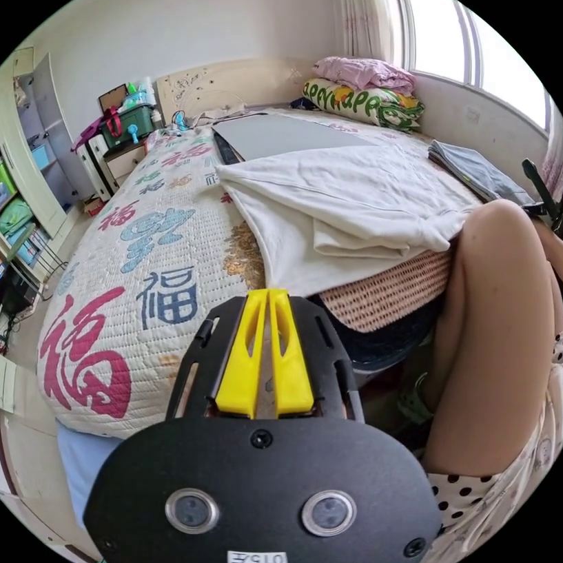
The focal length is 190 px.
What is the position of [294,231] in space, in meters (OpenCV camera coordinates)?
(0.026, -0.095, 0.365)

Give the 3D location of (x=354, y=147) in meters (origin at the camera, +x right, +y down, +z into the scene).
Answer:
(0.286, -0.508, 0.614)

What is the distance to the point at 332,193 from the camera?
411mm

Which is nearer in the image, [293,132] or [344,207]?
[344,207]

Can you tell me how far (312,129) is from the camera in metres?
0.926

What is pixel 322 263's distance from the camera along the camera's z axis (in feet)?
1.048

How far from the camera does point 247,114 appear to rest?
183.2 cm

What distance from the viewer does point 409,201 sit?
0.419m

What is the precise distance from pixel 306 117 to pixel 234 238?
193.2cm

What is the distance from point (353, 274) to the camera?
0.306 m

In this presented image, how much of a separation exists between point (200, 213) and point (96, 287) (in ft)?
1.061

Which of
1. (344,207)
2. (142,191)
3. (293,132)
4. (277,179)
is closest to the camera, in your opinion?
(344,207)

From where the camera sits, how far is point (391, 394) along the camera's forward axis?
855 mm

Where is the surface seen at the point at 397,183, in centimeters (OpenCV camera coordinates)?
(32.9, -27.4, 45.5)

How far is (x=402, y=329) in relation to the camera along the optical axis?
29.5cm

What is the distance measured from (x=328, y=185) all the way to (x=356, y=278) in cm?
26.5

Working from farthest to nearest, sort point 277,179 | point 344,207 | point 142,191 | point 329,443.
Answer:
point 142,191, point 277,179, point 344,207, point 329,443

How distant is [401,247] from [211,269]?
341 mm

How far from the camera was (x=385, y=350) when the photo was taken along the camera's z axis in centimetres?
27.6

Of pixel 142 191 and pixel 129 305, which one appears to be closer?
pixel 129 305

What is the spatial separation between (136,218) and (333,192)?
59.9cm

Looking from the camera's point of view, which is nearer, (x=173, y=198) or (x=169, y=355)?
(x=169, y=355)

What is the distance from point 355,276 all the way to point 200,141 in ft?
4.689
